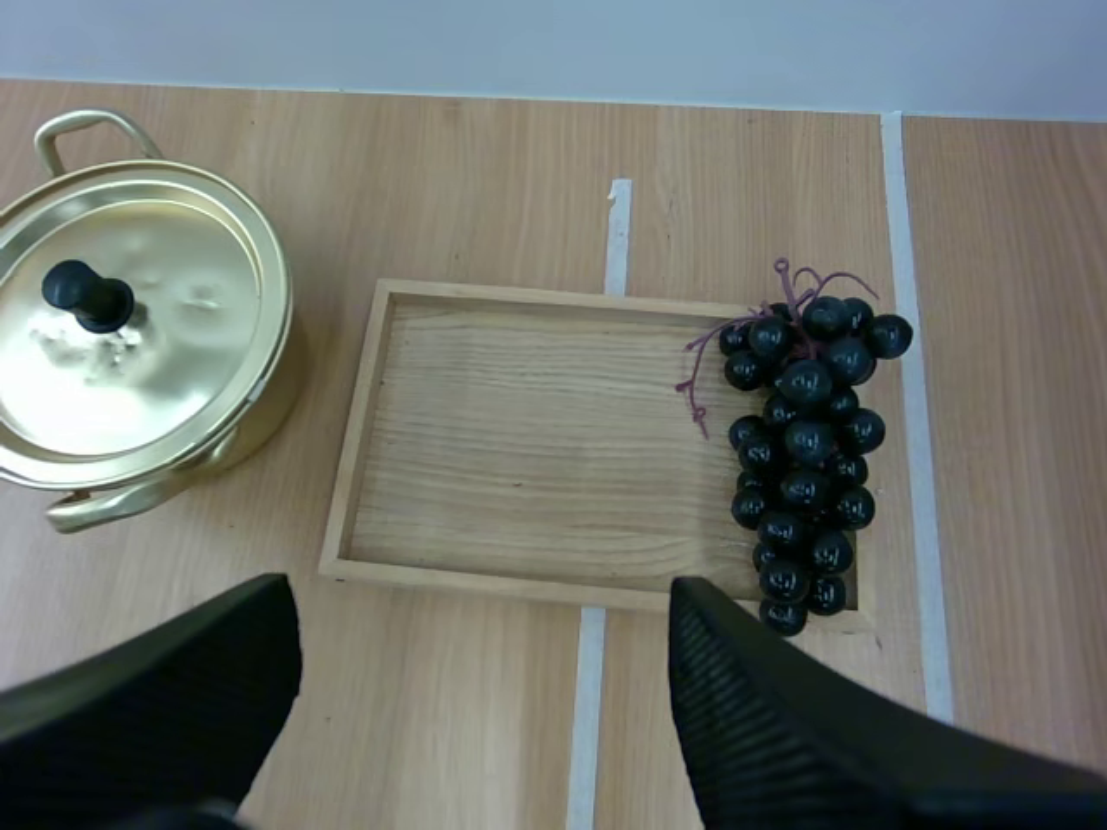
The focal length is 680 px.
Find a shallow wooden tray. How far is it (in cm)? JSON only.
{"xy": [528, 459], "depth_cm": 34.9}
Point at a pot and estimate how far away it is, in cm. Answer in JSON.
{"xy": [151, 350], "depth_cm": 30.5}
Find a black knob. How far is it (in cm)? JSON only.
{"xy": [101, 303], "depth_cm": 29.5}
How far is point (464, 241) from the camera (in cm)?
40.0
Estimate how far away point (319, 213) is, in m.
0.411
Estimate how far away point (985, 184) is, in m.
0.396
